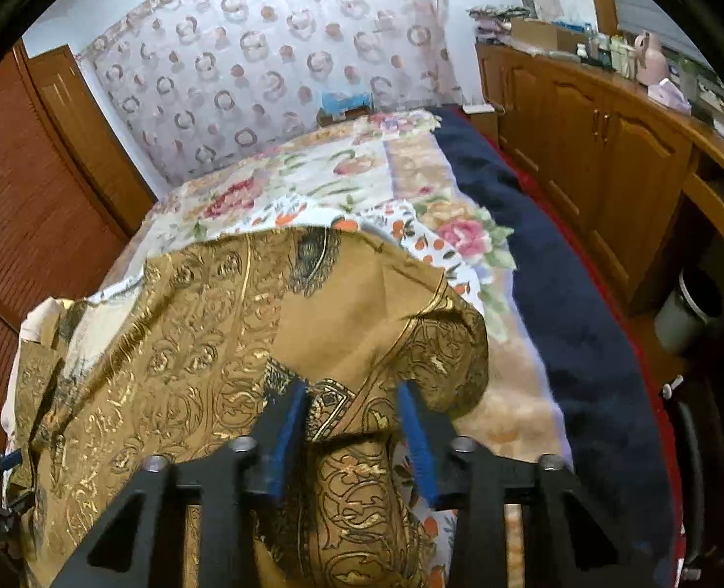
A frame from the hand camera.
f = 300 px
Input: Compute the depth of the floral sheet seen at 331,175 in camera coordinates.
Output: about 851 mm
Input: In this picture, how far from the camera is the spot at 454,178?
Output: about 673 mm
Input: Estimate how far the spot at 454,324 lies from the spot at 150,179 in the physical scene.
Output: about 2515 mm
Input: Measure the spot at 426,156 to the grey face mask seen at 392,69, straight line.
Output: grey face mask not visible
